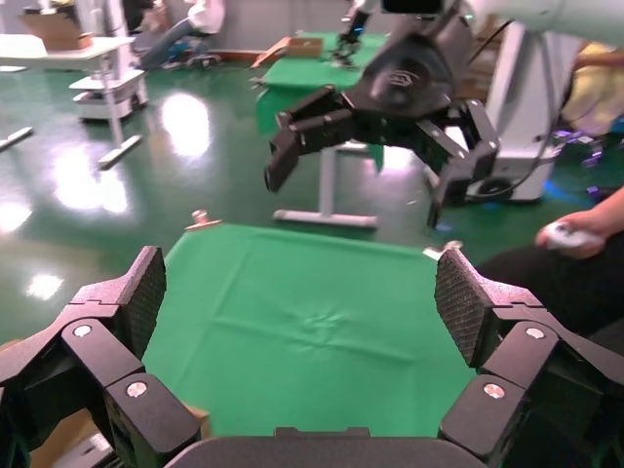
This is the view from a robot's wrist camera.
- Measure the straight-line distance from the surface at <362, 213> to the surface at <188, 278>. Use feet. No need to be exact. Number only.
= 4
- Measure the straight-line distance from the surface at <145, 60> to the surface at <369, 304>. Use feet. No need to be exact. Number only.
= 13
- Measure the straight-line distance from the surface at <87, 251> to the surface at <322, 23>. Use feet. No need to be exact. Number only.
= 10
